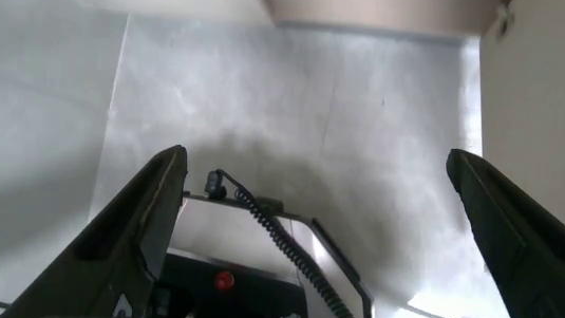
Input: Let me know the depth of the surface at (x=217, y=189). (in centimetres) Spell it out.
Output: fifty-nine centimetres
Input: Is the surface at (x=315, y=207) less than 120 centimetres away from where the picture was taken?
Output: yes
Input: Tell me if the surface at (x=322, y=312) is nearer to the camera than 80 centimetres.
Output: yes
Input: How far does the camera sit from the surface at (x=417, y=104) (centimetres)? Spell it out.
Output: seventy-one centimetres
